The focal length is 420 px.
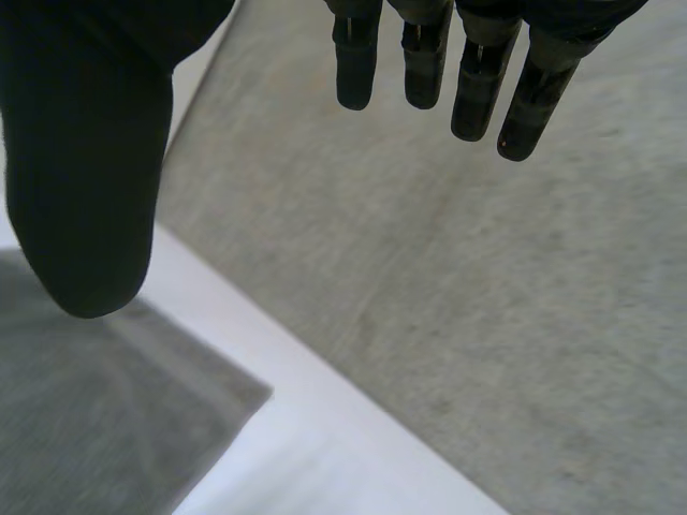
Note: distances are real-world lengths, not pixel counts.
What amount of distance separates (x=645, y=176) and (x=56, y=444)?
0.769 m

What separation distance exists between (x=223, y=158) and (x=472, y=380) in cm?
65.5

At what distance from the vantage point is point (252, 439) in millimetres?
489

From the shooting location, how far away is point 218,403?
1.655 feet

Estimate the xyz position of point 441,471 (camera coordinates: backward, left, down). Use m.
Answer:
(-0.661, -0.160, 0.343)

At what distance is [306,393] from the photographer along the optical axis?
651mm

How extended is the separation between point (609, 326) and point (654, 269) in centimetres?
10.1

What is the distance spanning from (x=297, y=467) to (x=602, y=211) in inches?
21.76

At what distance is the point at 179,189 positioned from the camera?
94.8 cm

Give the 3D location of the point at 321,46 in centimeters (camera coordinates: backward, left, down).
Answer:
(-81.3, 3.5, -40.1)

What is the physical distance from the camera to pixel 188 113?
3.094ft

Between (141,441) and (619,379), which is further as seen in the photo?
(619,379)

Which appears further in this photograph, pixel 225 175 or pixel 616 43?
pixel 225 175

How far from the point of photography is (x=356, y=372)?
76.7 cm

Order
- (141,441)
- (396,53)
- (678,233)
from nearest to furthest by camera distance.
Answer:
(141,441) < (678,233) < (396,53)

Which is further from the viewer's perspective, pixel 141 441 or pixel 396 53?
pixel 396 53

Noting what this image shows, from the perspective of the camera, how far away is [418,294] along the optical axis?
0.727 m

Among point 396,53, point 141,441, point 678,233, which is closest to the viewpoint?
point 141,441

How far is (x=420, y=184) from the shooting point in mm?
731

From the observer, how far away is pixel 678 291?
581mm

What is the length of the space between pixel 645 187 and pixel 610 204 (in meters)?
0.049

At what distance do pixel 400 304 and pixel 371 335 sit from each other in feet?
0.257

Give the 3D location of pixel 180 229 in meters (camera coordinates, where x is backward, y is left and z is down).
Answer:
(-0.943, 0.355, -0.056)
